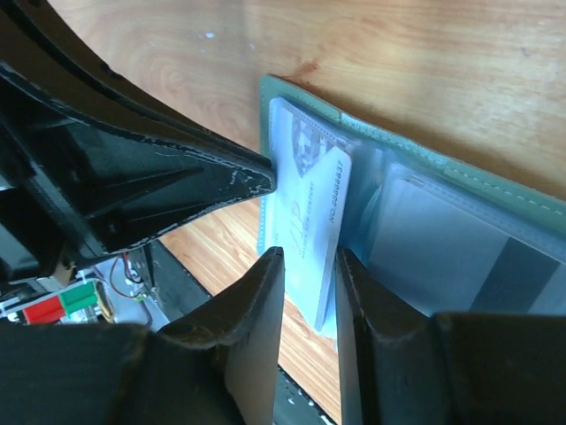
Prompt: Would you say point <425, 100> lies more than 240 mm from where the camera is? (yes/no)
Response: no

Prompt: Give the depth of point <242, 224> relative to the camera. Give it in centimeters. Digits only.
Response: 24.4

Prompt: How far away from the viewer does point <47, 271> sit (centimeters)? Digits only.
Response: 14.7

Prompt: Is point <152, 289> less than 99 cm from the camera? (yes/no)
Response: yes

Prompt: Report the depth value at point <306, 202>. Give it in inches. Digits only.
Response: 6.0

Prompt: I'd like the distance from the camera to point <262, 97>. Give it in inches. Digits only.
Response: 7.1

